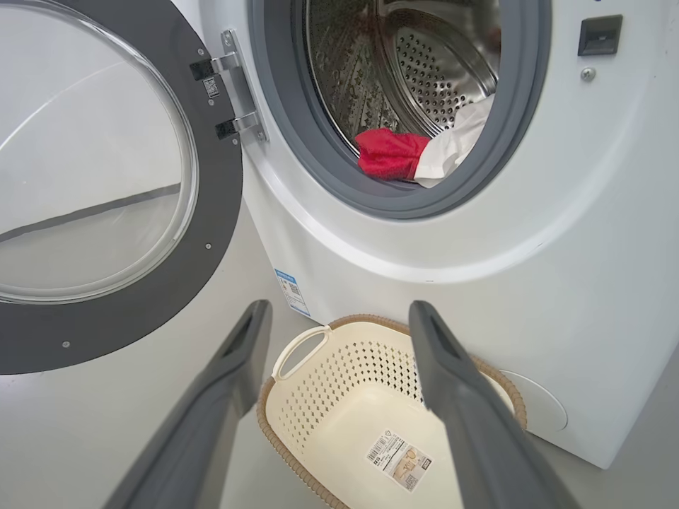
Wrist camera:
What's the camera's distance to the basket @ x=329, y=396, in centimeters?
54.7 cm
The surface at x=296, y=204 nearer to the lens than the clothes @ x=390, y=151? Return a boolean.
False
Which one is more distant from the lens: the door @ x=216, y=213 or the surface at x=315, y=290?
The surface at x=315, y=290
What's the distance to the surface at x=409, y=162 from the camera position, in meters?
0.452 m
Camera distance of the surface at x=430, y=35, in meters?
0.644 m
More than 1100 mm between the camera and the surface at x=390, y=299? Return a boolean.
False
